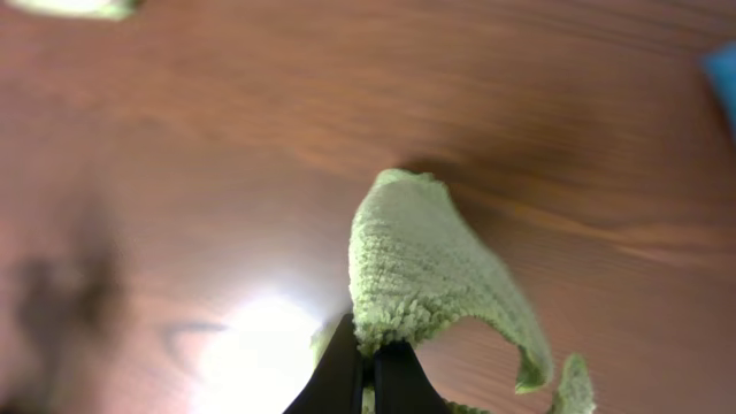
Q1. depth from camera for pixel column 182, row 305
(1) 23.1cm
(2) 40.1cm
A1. (2) 40.1cm

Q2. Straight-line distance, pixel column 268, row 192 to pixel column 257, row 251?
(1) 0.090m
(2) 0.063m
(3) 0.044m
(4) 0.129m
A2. (2) 0.063m

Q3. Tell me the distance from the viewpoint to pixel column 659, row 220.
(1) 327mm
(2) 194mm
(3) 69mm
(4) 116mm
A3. (1) 327mm

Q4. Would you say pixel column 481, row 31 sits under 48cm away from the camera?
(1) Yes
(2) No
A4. (1) Yes

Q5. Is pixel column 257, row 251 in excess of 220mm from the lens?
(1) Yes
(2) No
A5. (1) Yes

